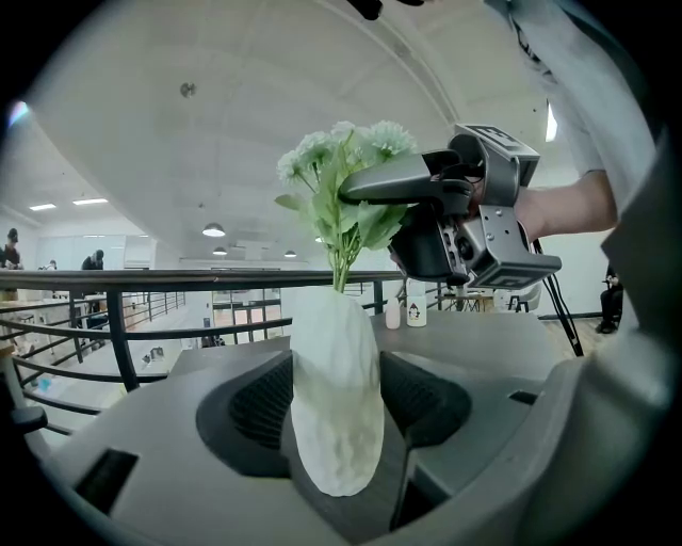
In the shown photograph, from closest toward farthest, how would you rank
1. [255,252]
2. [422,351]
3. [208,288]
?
[422,351] < [208,288] < [255,252]

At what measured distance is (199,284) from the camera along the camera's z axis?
484mm

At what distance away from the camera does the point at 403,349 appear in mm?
438

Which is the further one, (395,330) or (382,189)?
(395,330)

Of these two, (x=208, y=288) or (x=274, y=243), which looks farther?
(x=274, y=243)

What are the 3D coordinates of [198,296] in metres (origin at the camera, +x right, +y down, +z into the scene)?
(-5.995, 1.019, 5.370)

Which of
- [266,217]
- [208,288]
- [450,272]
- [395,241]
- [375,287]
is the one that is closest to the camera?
[450,272]

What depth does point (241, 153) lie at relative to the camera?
8.092 ft

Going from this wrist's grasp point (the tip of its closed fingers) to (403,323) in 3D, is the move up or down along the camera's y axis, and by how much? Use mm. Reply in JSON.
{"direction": "down", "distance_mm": 186}

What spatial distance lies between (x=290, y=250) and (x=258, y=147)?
447.8 centimetres

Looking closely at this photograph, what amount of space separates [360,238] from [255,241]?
676.0 cm

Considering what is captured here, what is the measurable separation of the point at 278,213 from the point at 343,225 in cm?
566.3

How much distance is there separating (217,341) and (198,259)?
3.468 meters

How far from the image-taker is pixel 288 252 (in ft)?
21.168

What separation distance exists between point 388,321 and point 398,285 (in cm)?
355.9

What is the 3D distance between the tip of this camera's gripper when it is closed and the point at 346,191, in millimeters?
123

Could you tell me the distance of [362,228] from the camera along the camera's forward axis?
0.445ft

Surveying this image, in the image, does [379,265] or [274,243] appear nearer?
[379,265]

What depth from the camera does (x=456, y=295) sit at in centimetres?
149.7

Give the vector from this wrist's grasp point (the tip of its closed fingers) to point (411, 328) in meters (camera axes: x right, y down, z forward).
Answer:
(0.279, 0.180, 0.506)

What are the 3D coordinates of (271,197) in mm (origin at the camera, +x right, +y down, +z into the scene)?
(-2042, -2152, 4156)

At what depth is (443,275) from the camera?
0.138 metres

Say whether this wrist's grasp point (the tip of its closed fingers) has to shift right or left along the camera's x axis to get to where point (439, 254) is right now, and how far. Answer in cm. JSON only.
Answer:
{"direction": "right", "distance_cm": 8.5}

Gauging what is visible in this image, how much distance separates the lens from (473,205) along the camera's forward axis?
0.354 ft

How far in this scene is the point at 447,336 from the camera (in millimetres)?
479

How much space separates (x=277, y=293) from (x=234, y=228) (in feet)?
11.077

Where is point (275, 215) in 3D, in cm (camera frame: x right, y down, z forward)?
(-228.1, -193.7, 508.8)
